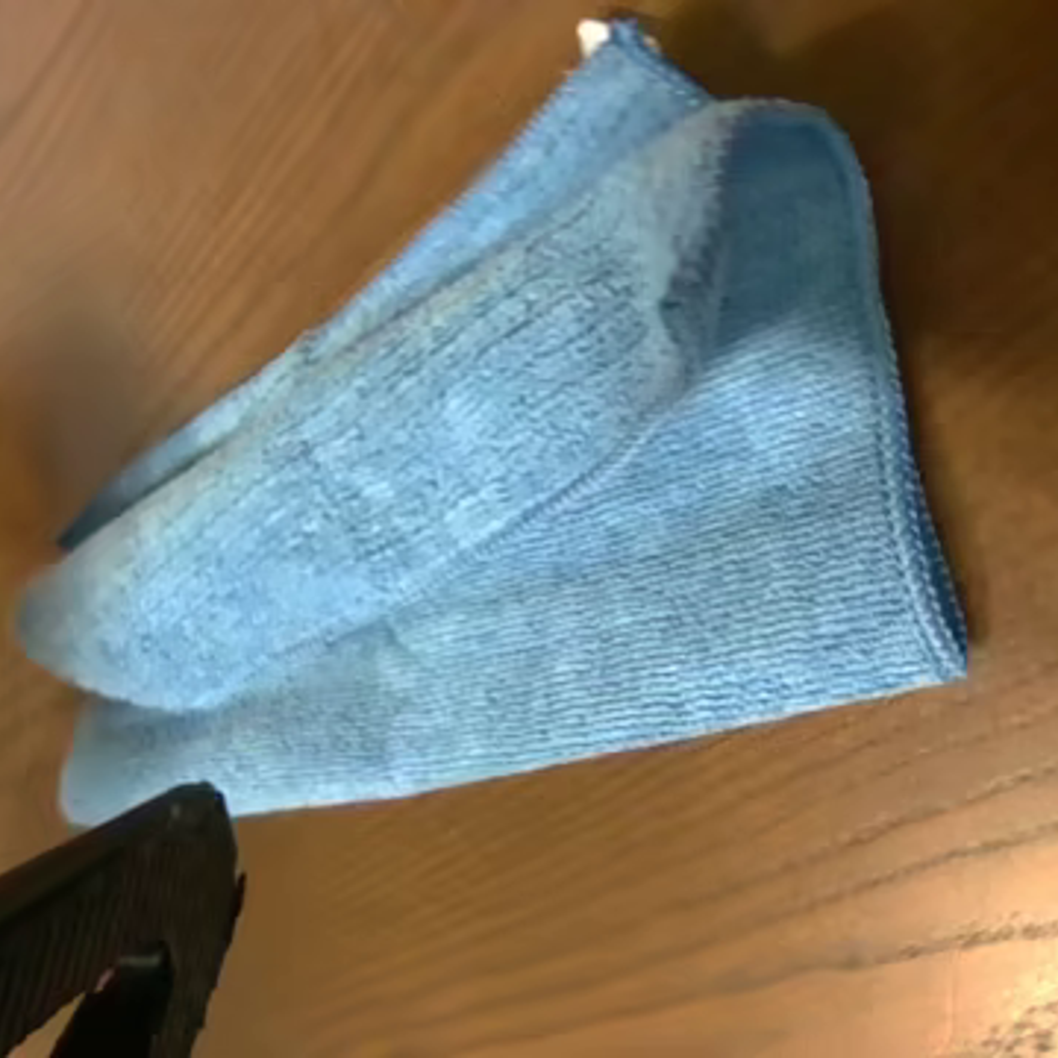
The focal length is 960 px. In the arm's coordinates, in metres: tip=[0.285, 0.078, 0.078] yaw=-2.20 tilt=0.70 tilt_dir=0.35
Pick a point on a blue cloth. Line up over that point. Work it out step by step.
Blue cloth: at (530, 539)
Going straight down, the gripper lands at: (966, 698)
Gap right in the image: about -0.091 m
Gap up in the image: about 0.024 m
Image right, in the arm's axes = (cos(yaw), sin(yaw)) = (cos(-2.20), sin(-2.20)) = (-0.589, -0.808)
Image up, in the arm's axes = (-sin(yaw), cos(yaw)) = (0.808, -0.589)
Move = gap right * image right + gap up * image up = -0.091 * (-0.589, -0.808) + 0.024 * (0.808, -0.589) = (0.073, 0.059) m
Goal = tip + move = (0.285, 0.078) + (0.073, 0.059) = (0.358, 0.137) m
Distance to move = sqrt(0.073^2 + 0.059^2) = 0.094 m
Lined up before the move (within 0.02 m)? 0.094 >= 0.02, so no
